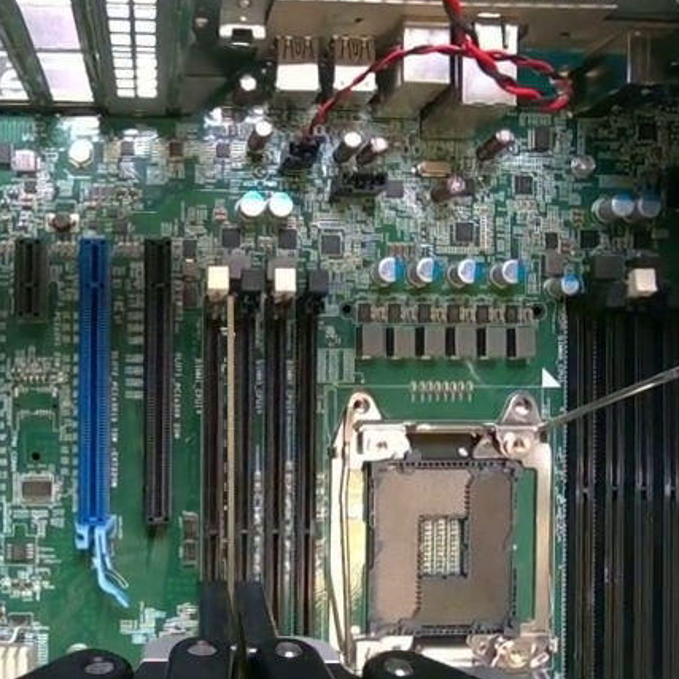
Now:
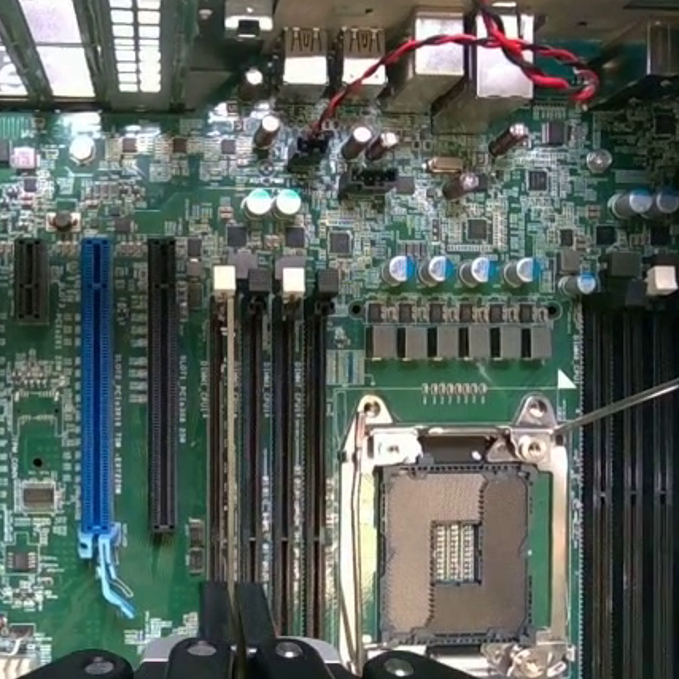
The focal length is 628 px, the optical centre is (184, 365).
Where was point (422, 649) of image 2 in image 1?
[409, 640]
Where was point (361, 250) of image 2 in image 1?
[352, 251]
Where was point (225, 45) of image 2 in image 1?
[219, 52]
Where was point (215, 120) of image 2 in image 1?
[210, 124]
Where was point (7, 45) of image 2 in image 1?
[8, 51]
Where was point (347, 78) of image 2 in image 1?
[338, 85]
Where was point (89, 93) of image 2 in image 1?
[88, 97]
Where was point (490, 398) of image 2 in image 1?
[477, 396]
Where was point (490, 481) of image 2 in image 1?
[476, 476]
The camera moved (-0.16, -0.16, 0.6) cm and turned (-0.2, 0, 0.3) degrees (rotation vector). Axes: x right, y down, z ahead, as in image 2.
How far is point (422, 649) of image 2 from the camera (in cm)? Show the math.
In image 1: (409, 640)
Lens distortion: small
Without the rotation = (409, 640) rotated by (0.2, 0, -0.3) degrees = (410, 636)
Parallax in y = 636 - 649 = -13 px
Pixels from centre = 636 - 365 = 271 px
Depth = (focal length * move down - pixels from centre * move ahead) / parallax = (628 * (-0.16) - 271 * 0.6) / (-13) = (-100.48 - 162.6) / (-13) = -263.08 / (-13) = 20.2 cm
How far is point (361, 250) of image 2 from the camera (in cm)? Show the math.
In image 1: (352, 251)
Lens distortion: small
Without the rotation = (352, 251) rotated by (0.2, 0, -0.3) degrees = (352, 248)
Parallax in x = 352 - 361 = -9 px, too small to triangulate
Depth ≈ 20.7 cm
